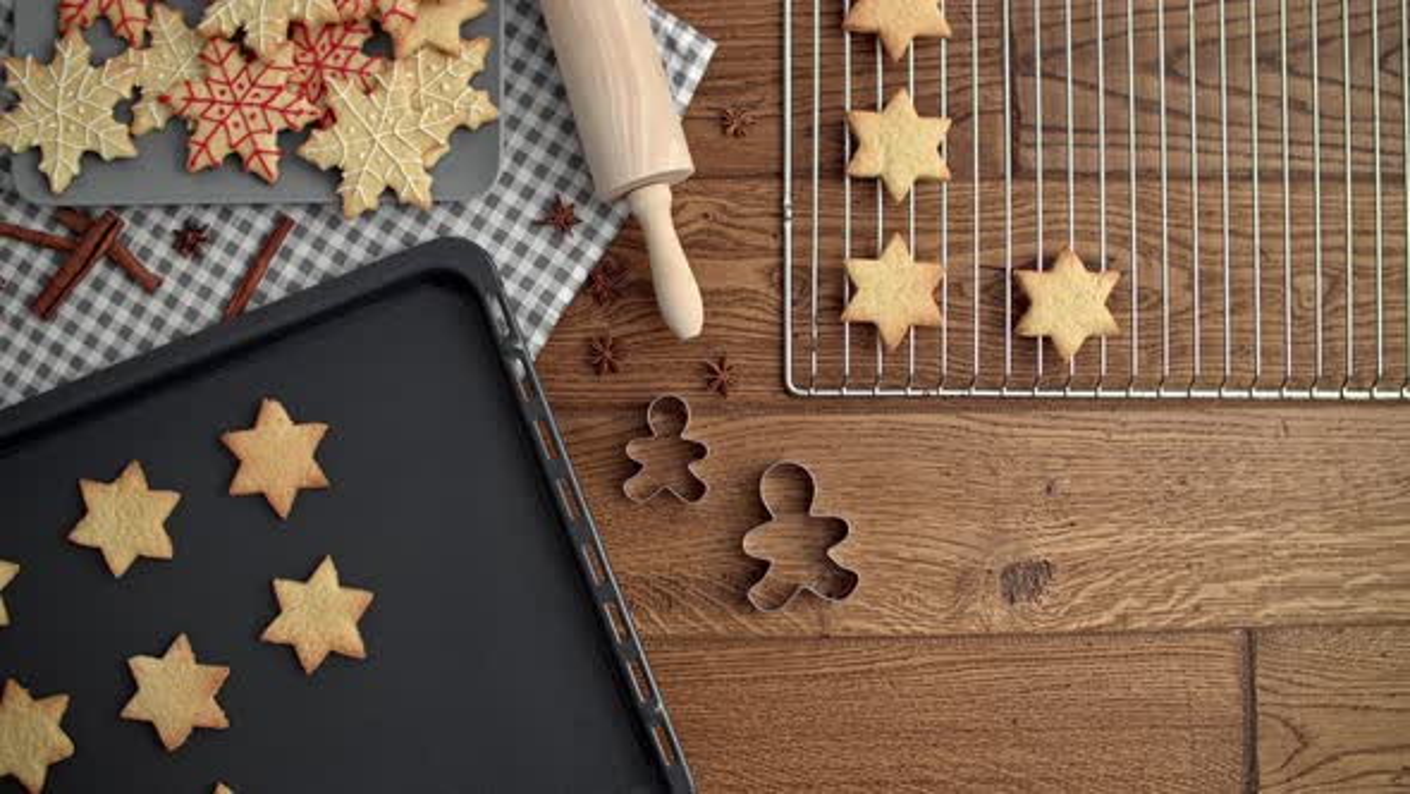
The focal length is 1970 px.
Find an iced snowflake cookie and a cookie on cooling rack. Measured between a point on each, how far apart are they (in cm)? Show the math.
Iced snowflake cookie: at (240, 108), depth: about 104.1 cm
Cookie on cooling rack: at (1067, 304), depth: about 111.1 cm
Offset in the image plane: about 46.2 cm
Depth offset = 111.1 - 104.1 = 7.0 cm
Straight-line distance = sqrt(offset in the image plane^2 + depth offset^2) = sqrt(46.2^2 + 7.0^2) = 46.7 cm
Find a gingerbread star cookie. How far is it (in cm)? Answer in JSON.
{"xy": [381, 144], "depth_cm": 104.5}
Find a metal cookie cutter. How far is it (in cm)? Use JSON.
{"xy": [797, 544], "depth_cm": 112.6}
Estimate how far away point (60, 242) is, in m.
1.049
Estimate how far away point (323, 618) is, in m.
1.026
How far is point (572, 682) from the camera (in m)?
1.044
